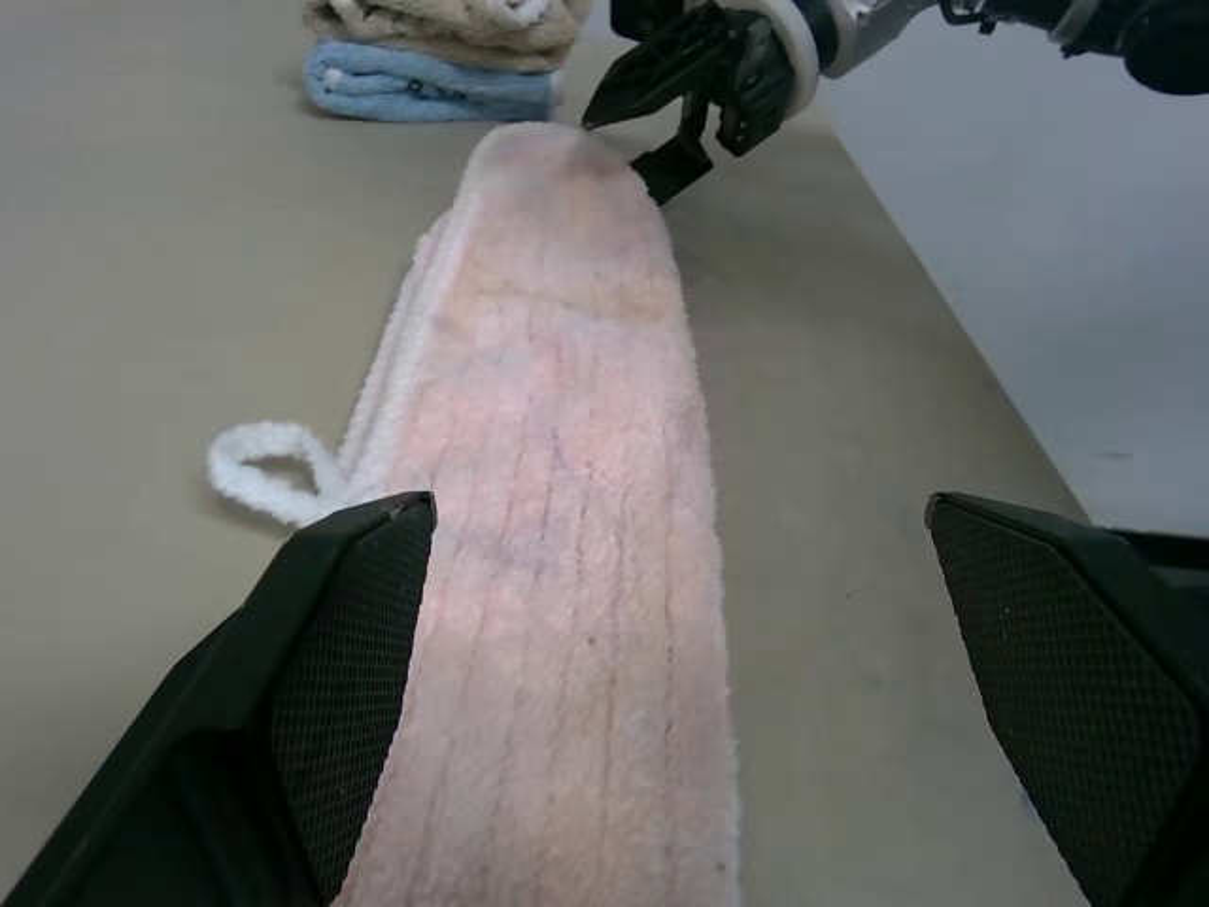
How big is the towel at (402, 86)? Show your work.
True size ≈ 13.5 cm
Edges: (304, 74), (552, 105)
Size in pixels = √((552 - 304)² + (105 - 74)²) = 250 px
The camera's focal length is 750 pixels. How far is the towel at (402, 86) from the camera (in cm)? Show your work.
Distance from the camera = focal length × true size / size in pixels = 750 × 13.5 / 250 = 40.5 cm
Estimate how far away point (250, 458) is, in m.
0.209
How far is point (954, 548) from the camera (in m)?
0.099
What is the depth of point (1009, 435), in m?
0.269
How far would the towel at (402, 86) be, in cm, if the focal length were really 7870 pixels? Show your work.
Distance from the camera = focal length × true size / size in pixels = 7870 × 13.5 / 250 = 425.0 cm
